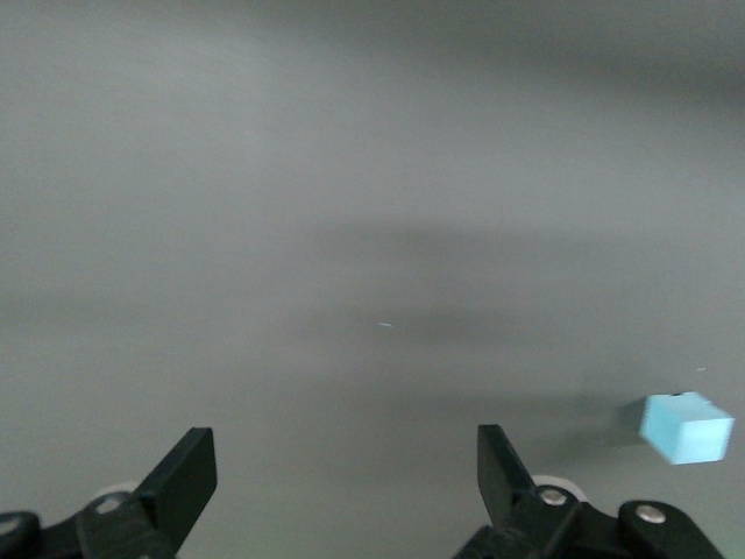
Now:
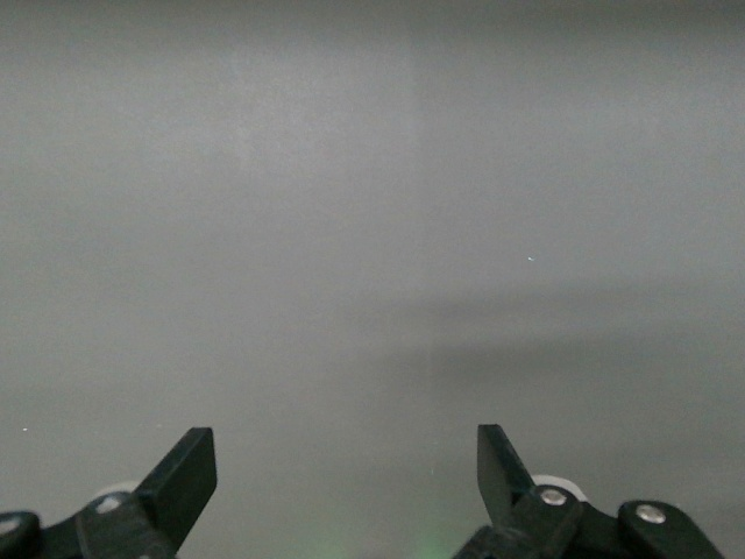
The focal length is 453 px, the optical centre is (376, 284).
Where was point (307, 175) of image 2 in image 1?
[114, 190]
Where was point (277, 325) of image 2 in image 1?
[69, 367]
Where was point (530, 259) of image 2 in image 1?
[386, 324]
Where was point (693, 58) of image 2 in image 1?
[597, 124]
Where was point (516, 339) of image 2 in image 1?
[361, 408]
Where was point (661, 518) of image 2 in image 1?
on the gripper
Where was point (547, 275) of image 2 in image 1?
[404, 344]
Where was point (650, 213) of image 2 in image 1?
[526, 290]
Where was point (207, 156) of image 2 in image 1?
out of view
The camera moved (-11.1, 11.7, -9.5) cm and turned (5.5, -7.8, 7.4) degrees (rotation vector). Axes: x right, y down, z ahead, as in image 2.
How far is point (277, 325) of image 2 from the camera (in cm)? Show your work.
In image 1: (69, 367)
Lens distortion: small
Without the rotation = (69, 367) rotated by (-5.5, 7.8, -7.4) degrees = (160, 438)
Shift in x = 160 - 277 = -117 px
Pixels from centre = 160 - 376 = -216 px
Depth = (focal length * move right - pixels from centre * move ahead) / shift = (453 * (-11.1) - (-216) * (-9.5)) / (-117) = (-5028.3 - 2052) / (-117) = -7080.3 / (-117) = 60.5 cm
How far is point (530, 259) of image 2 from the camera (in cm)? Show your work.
In image 1: (386, 324)
Lens distortion: small
Without the rotation = (386, 324) rotated by (-5.5, 7.8, -7.4) degrees = (457, 363)
Shift in y = 363 - 259 = 104 px
Pixels from centre = 363 - 284 = 79 px
Depth = (focal length * move down - pixels from centre * move ahead) / shift = (453 * 11.7 - 79 * (-9.5)) / 104 = (5300.1 - (-750.5)) / 104 = 6050.6 / 104 = 58.2 cm
